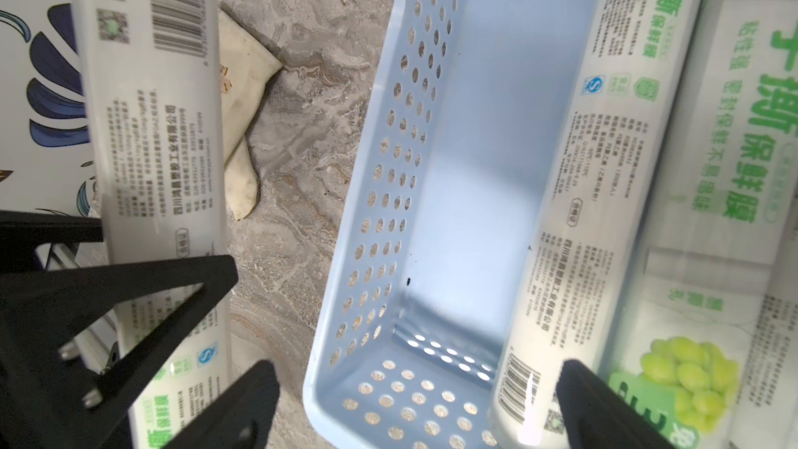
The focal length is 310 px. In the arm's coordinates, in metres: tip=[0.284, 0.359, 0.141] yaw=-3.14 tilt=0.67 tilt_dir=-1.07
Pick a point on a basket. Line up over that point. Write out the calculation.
Basket: pixel (398, 144)
Going straight down, the gripper lands at: (492, 304)
Error right in the picture ≈ -0.049 m
Error up in the picture ≈ 0.096 m
Picture right, in the arm's axes = (cos(yaw), sin(yaw)) = (cos(-3.14), sin(-3.14)) = (-1.000, -0.002)
Picture up, in the arm's axes = (-sin(yaw), cos(yaw)) = (0.002, -1.000)
Move = error right × picture right + error up × picture up = -0.049 × (-1.000, -0.002) + 0.096 × (0.002, -1.000) = (0.049, -0.096) m
New position = tip + move = (0.284, 0.359) + (0.049, -0.096) = (0.333, 0.263) m
Distance to move = √(0.049² + (-0.096)²) = 0.108 m
Lined up before moving (within 0.02 m)? 0.108 ≥ 0.02, so no
